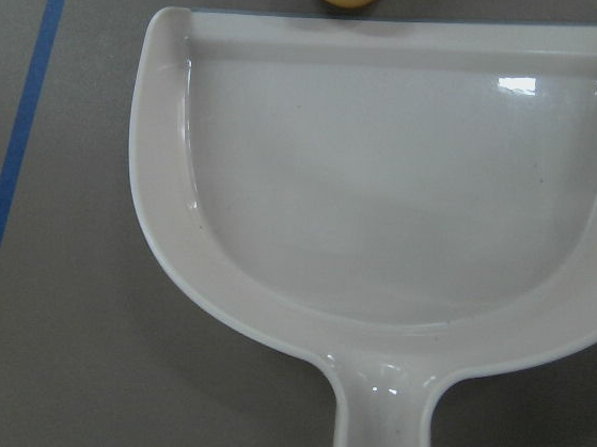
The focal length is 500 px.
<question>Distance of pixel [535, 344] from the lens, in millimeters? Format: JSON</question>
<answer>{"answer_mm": 173}</answer>
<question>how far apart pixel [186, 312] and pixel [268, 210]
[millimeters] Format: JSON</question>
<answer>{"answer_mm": 62}</answer>
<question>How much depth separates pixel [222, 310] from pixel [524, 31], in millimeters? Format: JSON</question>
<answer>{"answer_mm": 65}</answer>
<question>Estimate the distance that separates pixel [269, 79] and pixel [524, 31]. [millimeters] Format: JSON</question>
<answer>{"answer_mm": 125}</answer>
